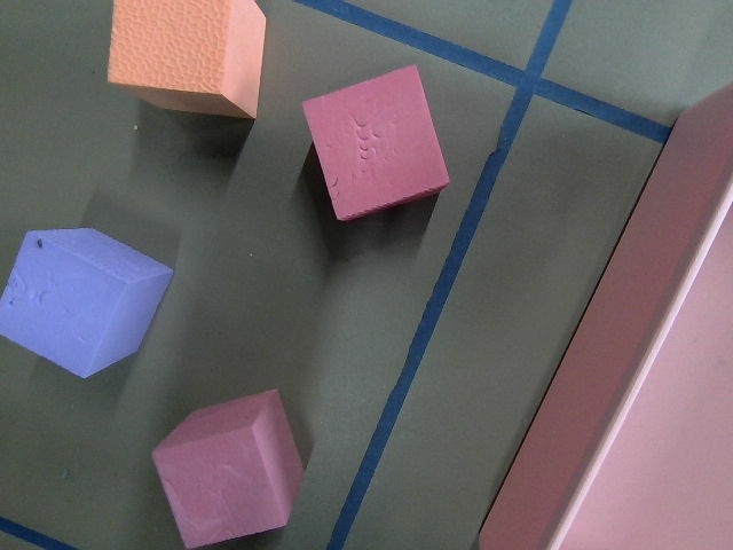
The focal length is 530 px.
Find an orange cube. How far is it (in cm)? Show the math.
Position in the image: (184, 54)
Edges: (111, 46), (262, 60)
Apparent span = sqrt((262 - 111)^2 + (60 - 46)^2) = 152 px
True span ≈ 8.2 cm
Distance = focal length * true span / apparent span = 530 * 8.2 / 152 = 28.6 cm
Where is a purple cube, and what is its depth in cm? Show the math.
Position in the image: (83, 295)
Edges: (14, 266), (144, 331)
Apparent span = sqrt((144 - 14)^2 + (331 - 266)^2) = 145 px
True span ≈ 7.9 cm
Distance = focal length * true span / apparent span = 530 * 7.9 / 145 = 28.9 cm
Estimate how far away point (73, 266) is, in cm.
27.8
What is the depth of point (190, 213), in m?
0.33
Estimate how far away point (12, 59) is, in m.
0.33
